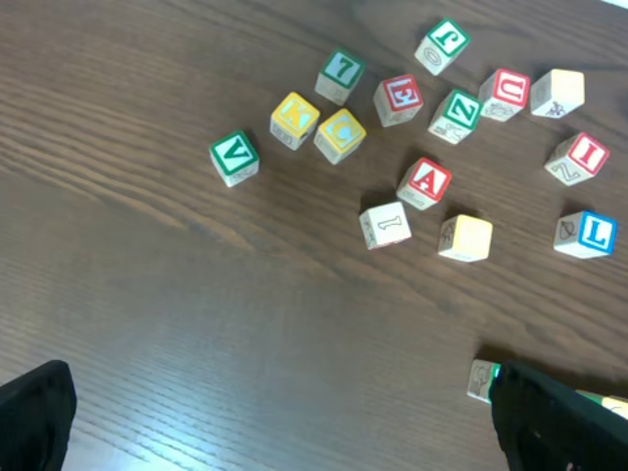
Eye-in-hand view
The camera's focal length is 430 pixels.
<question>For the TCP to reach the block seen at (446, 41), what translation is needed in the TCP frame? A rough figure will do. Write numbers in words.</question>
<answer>Right fifteen centimetres, up six centimetres and forward thirty-four centimetres.</answer>
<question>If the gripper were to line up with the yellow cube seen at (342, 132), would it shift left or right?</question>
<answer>Right.</answer>
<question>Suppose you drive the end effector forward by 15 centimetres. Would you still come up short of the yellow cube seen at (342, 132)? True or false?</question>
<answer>True.</answer>
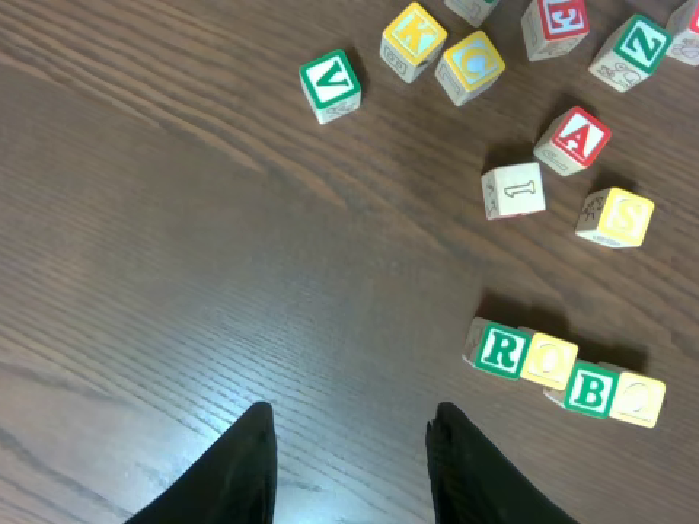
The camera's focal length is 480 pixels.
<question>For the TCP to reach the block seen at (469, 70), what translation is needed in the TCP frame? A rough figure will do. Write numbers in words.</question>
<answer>Right eight centimetres, up five centimetres and forward twenty-five centimetres.</answer>
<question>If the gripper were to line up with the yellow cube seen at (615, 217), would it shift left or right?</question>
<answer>Right.</answer>
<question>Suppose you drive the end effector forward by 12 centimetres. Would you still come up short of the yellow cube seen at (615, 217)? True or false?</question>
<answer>True.</answer>
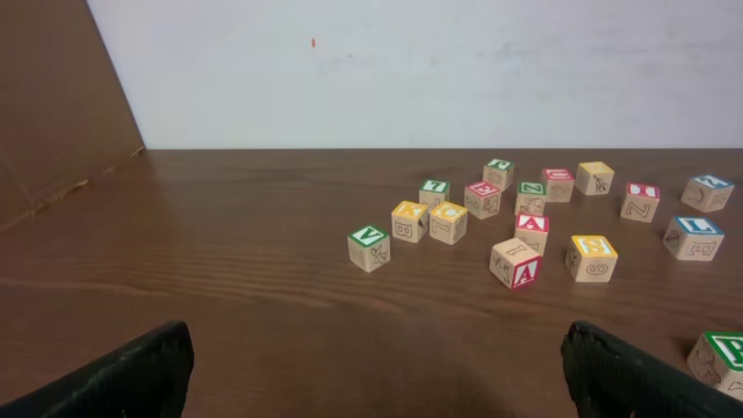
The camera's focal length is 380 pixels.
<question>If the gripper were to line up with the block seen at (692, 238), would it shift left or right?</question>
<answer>Right.</answer>
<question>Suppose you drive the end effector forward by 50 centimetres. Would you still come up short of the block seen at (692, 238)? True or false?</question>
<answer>False.</answer>
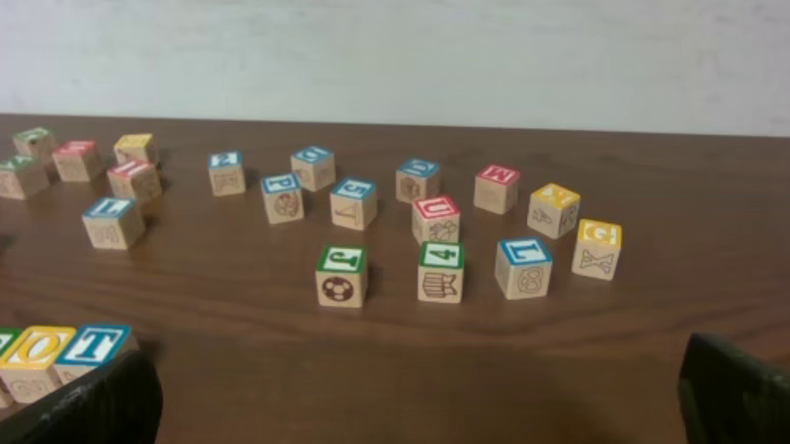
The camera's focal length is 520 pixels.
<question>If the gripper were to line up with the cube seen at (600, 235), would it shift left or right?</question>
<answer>Right.</answer>
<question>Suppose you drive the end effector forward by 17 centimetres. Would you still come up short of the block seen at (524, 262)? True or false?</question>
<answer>True.</answer>
